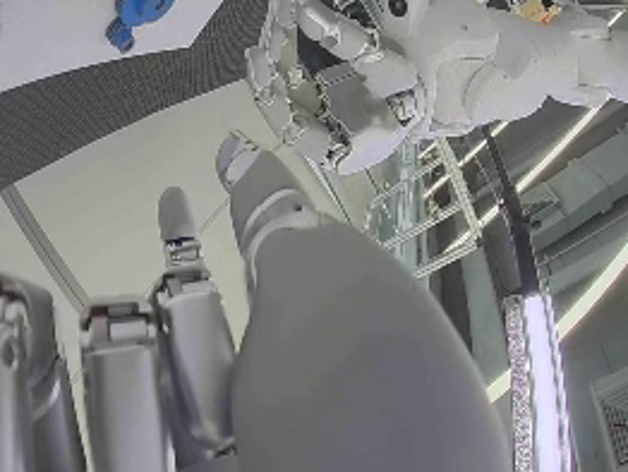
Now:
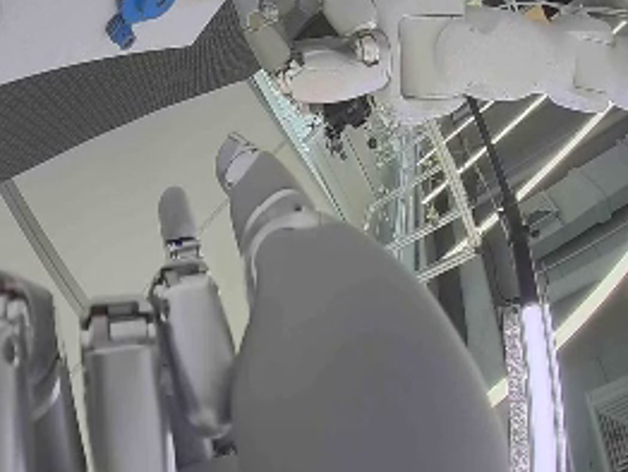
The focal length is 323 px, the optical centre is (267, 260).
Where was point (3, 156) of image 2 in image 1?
[6, 162]
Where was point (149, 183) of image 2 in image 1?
[149, 183]
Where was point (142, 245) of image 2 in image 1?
[144, 245]
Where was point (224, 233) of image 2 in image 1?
[224, 232]
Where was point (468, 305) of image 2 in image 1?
[471, 298]
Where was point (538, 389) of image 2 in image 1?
[540, 380]
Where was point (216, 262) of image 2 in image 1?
[217, 263]
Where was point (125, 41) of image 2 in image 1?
[125, 45]
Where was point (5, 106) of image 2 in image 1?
[8, 112]
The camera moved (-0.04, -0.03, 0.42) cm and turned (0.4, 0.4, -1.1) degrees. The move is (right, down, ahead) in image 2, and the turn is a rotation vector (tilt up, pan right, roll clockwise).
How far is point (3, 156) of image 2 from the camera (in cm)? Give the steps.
In image 1: (6, 162)
Lens distortion: too large to triangulate
Estimated depth ≈ 23.8 cm
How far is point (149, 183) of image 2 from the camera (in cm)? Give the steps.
In image 1: (149, 183)
Lens distortion: too large to triangulate
Estimated depth ≈ 108.8 cm
